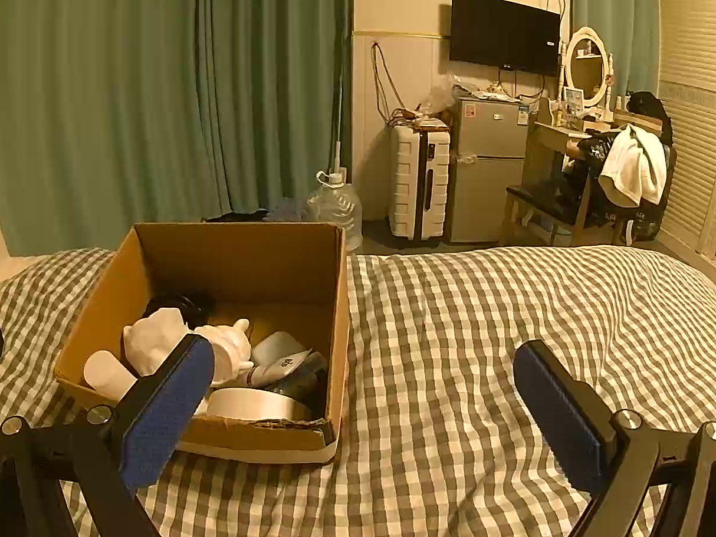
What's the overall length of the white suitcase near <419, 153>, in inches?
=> Somewhere around 23.6 in.
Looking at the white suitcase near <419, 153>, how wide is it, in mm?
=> Around 302 mm across.
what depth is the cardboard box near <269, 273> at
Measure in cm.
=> It's about 37.3 cm away.
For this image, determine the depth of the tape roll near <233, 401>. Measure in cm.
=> Somewhere near 23.2 cm.
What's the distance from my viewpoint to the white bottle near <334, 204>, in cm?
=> 179.7 cm or so.
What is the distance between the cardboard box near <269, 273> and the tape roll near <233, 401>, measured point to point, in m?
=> roughly 0.162 m
